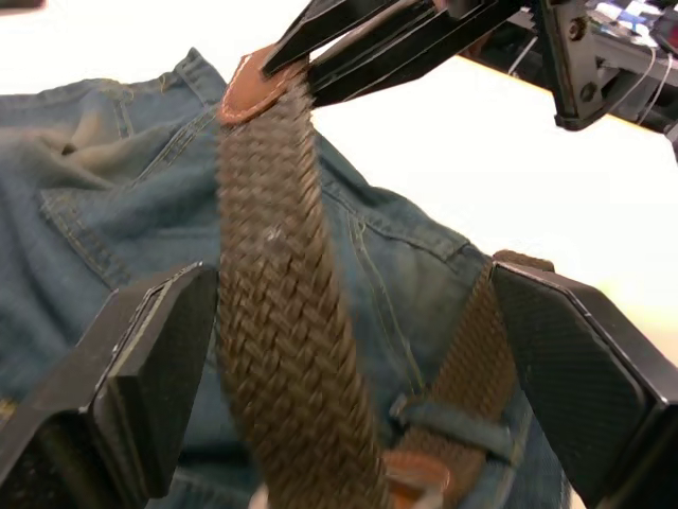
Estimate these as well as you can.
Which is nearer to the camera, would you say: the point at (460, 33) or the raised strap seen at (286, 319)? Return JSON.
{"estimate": "raised strap seen at (286, 319)"}
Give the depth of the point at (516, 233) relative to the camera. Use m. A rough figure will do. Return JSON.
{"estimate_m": 0.30}
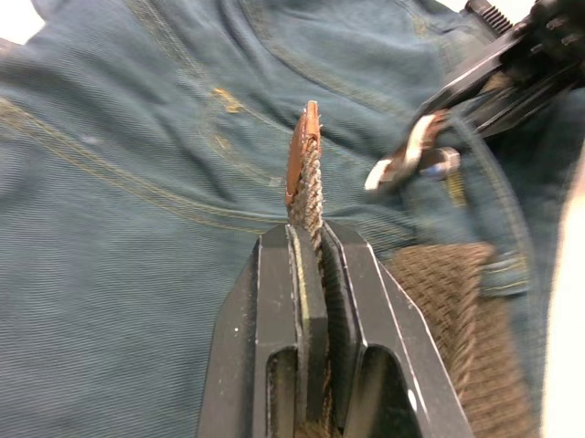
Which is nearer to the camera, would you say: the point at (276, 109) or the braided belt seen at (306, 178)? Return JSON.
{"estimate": "braided belt seen at (306, 178)"}
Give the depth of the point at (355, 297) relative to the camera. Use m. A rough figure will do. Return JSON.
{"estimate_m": 0.06}
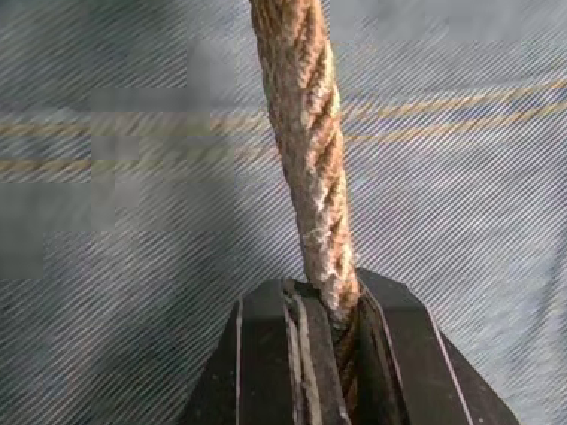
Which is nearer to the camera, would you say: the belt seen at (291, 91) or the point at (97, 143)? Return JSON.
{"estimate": "belt seen at (291, 91)"}
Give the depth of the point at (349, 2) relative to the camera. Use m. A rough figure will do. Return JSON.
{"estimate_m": 0.14}
